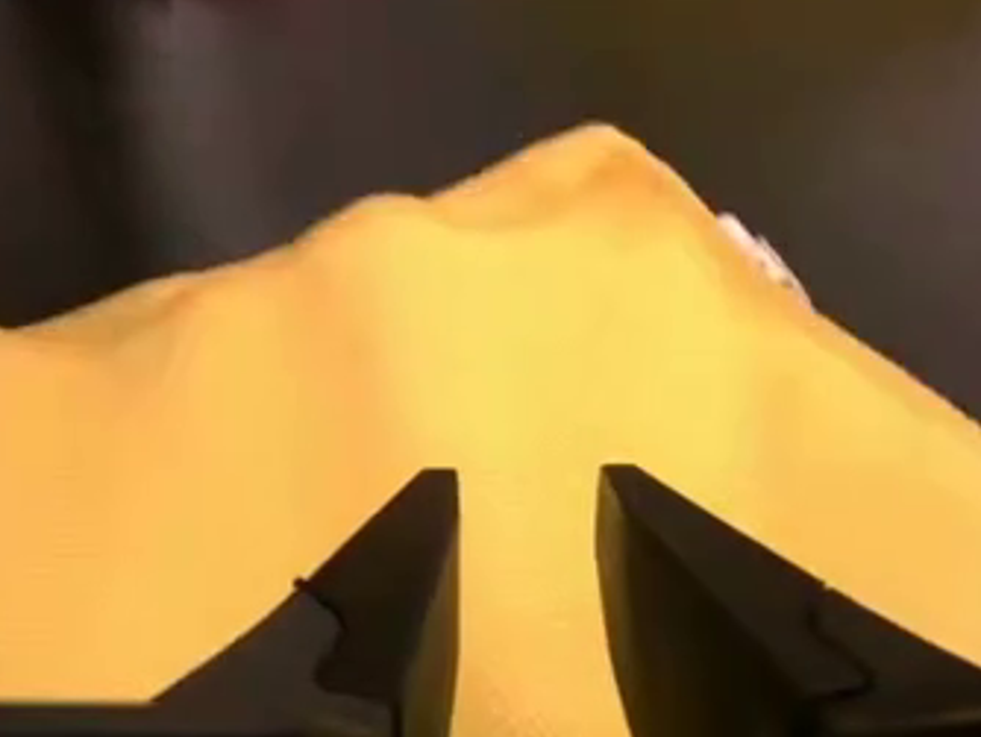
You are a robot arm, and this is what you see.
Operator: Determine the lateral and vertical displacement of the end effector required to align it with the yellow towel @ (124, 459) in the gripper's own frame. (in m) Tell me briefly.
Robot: Shift 0.071 metres left and 0.031 metres down.
